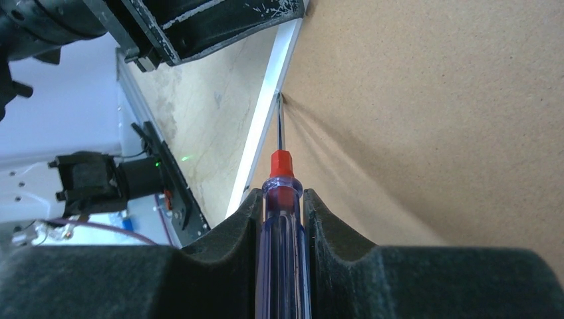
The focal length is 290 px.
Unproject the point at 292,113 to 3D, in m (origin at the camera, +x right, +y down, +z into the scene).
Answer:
(0.003, -0.035, 0.198)

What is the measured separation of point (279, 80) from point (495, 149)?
13.4cm

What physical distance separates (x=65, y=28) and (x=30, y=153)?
649 mm

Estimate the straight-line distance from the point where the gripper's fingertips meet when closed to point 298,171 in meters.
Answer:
0.058

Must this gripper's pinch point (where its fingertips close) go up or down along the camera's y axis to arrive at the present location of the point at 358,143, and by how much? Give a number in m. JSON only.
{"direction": "up", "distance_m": 0.026}

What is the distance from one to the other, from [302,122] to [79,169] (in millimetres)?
357

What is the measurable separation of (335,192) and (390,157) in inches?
1.84

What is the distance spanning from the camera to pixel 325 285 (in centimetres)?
6.8

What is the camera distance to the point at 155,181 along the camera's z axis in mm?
459

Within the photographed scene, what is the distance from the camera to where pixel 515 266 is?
0.033m

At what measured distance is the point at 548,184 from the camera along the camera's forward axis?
0.099 m

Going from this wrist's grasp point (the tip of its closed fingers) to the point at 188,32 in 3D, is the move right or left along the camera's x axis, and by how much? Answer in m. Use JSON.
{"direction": "left", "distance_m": 0.058}

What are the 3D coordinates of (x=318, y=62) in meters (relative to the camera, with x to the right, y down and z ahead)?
(0.018, -0.060, 0.170)

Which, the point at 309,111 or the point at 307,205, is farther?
the point at 309,111

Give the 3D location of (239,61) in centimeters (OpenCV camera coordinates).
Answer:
(-4.2, -9.1, 25.4)

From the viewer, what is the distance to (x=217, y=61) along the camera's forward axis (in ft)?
0.937

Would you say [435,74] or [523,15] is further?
[435,74]

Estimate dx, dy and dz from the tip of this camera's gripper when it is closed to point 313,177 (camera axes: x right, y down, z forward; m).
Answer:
(0.019, -0.007, 0.044)

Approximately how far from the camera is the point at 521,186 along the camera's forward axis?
10.5 cm

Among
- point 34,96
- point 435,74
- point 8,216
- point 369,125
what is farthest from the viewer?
point 34,96

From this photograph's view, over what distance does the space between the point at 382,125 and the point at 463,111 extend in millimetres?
38

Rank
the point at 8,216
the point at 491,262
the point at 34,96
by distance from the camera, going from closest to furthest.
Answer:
the point at 491,262 → the point at 8,216 → the point at 34,96

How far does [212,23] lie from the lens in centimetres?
17.0

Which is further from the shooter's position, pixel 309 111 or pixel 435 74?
pixel 309 111

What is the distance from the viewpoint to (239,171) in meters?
0.282

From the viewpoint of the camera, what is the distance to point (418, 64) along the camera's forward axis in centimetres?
12.5
